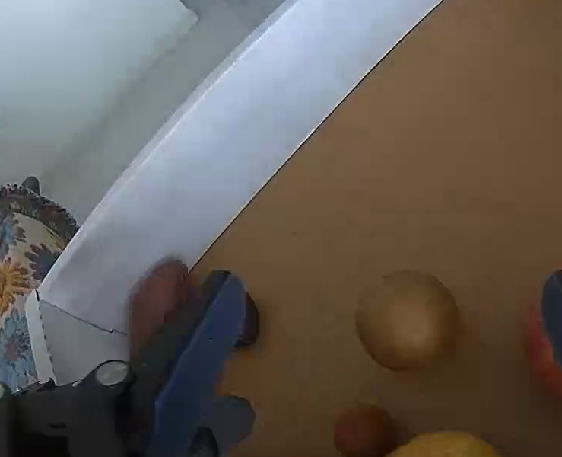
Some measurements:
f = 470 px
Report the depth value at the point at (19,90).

163.6 cm

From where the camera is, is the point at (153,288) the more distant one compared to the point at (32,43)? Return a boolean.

False

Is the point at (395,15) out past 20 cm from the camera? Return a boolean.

True

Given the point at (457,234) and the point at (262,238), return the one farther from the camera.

The point at (262,238)

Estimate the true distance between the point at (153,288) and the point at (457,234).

20.9 cm

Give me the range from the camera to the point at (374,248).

27.9 cm

